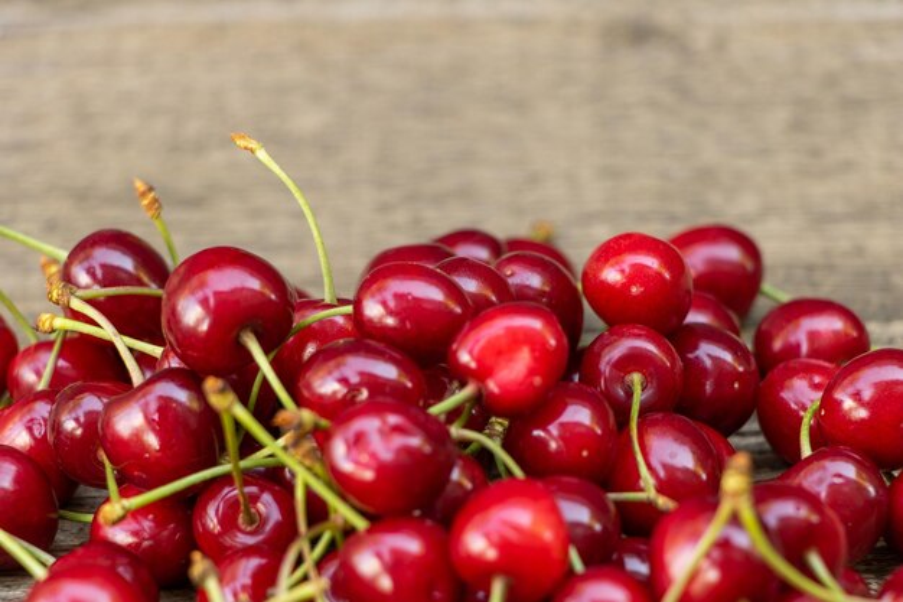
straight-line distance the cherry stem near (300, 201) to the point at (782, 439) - 99 mm
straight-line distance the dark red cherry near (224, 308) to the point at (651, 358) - 76 mm
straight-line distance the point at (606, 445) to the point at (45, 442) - 100 mm
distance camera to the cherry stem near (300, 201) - 337 mm
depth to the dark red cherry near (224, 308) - 304 mm
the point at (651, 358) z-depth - 331 mm
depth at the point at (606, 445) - 315 mm
